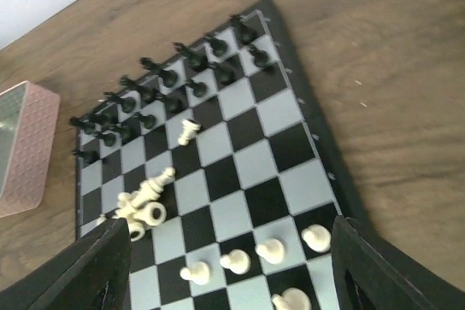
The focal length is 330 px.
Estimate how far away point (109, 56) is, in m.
0.467
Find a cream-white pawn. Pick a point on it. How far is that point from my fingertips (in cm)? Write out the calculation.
Where the fingertips would meet: at (230, 239), depth ≈ 9.5 cm
Cream-white pawn: at (316, 236), depth ≈ 21.4 cm
Forward = object depth - fingertip depth = 21.4 - 9.5 = 11.9 cm
Right of the fingertips ≈ 5.8 cm
Down from the fingertips ≈ 4.2 cm
Straight-line distance = √(forward² + right² + down²) = √(11.9² + 5.8² + 4.2²) = 13.9 cm
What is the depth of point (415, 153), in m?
0.223
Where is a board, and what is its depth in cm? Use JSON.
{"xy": [261, 175], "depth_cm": 25.8}
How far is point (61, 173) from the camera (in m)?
0.427
